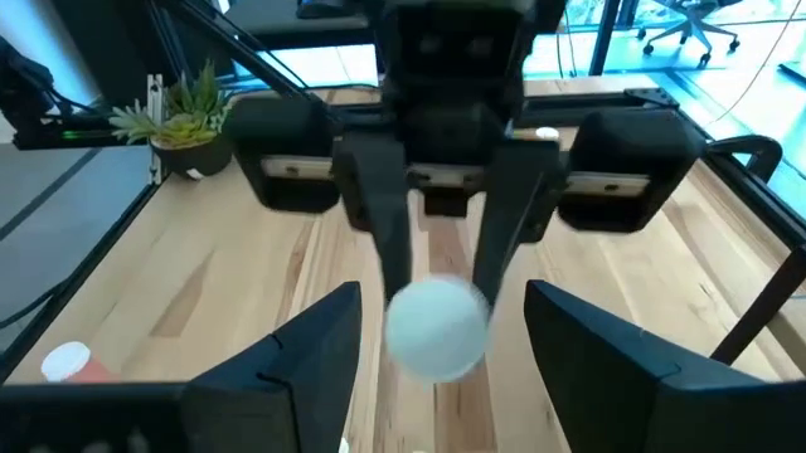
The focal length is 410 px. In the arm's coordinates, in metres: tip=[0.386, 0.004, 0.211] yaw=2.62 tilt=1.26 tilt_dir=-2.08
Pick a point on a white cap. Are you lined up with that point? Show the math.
White cap: at (433, 329)
Going straight down, the gripper lands at: (450, 296)
Error right in the picture ≈ -0.005 m
Error up in the picture ≈ -0.012 m
Picture right, in the arm's axes = (cos(yaw), sin(yaw)) = (cos(2.62), sin(2.62)) = (-0.867, 0.498)
Picture up, in the arm's axes = (-sin(yaw), cos(yaw)) = (-0.498, -0.867)
Move = error right × picture right + error up × picture up = -0.005 × (-0.867, 0.498) + (-0.012) × (-0.498, -0.867) = (0.010, 0.008) m
Target = tip + move = (0.386, 0.004) + (0.010, 0.008) = (0.396, 0.012) m
Length of the move = √(0.010² + 0.008²) = 0.013 m
Lined up (within 0.02 m)? 0.013 < 0.02, so yes
